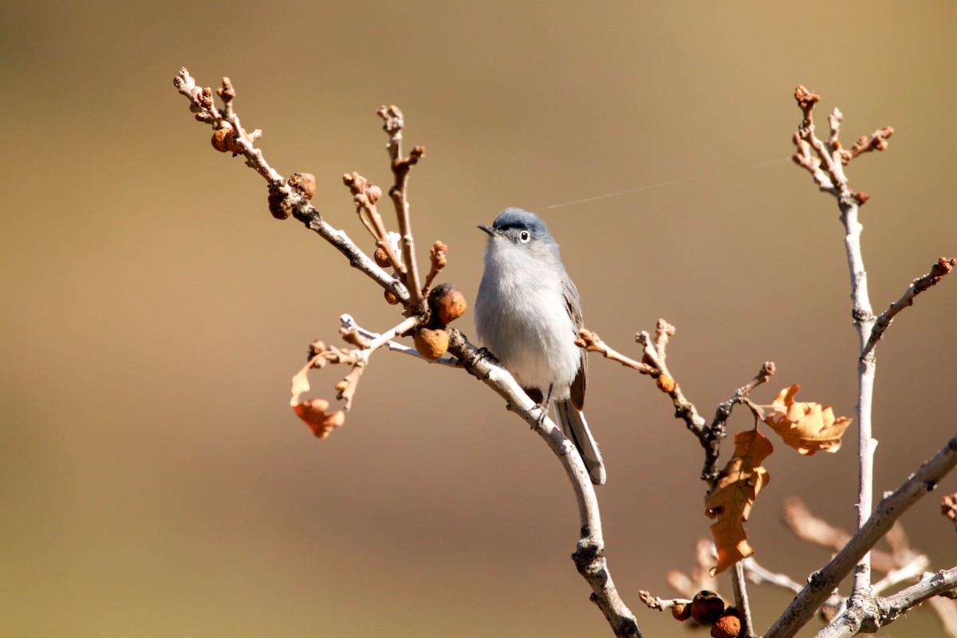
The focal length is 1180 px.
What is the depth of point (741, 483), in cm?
41.5
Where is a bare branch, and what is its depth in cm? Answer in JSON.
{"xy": [403, 196], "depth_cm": 37.8}
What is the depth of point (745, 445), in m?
0.418
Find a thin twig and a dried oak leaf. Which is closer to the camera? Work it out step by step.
Thin twig: at (858, 292), depth: about 45.9 cm
Dried oak leaf: at (737, 497), depth: about 41.5 cm
Compare the depths: 41.5 < 45.9
Closer: dried oak leaf
